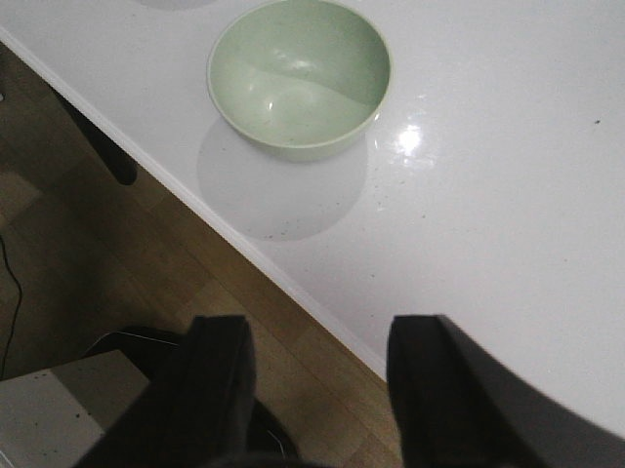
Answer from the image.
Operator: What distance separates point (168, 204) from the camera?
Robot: approximately 1219 millimetres
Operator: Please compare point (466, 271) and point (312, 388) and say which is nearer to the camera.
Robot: point (466, 271)
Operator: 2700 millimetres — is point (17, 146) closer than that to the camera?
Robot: yes
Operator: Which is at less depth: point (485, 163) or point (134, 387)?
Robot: point (485, 163)
